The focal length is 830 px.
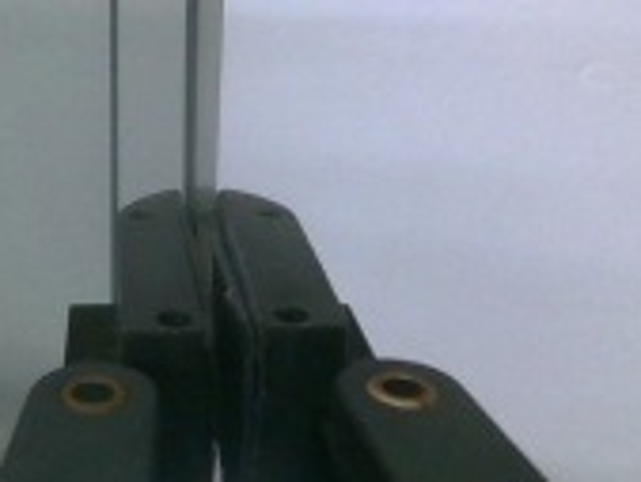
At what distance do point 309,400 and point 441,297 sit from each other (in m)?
0.125

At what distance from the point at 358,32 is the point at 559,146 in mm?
71

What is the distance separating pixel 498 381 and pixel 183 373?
0.122 meters

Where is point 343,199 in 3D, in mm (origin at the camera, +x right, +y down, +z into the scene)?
(5, -11, 221)

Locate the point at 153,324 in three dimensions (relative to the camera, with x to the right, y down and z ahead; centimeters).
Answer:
(-1.6, 0.8, 7.8)

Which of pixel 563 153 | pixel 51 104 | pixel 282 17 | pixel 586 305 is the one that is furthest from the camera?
pixel 282 17

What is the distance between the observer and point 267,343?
7.7 centimetres

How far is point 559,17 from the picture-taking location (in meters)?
0.263

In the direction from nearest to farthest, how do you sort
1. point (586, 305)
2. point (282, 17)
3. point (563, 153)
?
1. point (586, 305)
2. point (563, 153)
3. point (282, 17)

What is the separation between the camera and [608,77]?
246 mm

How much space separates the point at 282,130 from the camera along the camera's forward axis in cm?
23.7

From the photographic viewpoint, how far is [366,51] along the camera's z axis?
10.12 inches

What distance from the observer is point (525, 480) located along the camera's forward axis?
0.065m

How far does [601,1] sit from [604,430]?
14.1 cm

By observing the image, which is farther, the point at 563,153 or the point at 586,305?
the point at 563,153

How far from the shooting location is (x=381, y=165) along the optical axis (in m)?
0.228

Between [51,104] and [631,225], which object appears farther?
[631,225]

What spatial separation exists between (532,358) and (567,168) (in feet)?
0.187

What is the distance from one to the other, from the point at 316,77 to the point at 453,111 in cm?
4.0

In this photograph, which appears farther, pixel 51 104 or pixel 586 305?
pixel 586 305

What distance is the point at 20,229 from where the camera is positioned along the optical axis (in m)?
0.134

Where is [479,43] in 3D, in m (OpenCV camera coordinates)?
(0.045, -0.058, 0.257)

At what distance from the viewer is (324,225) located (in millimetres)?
215
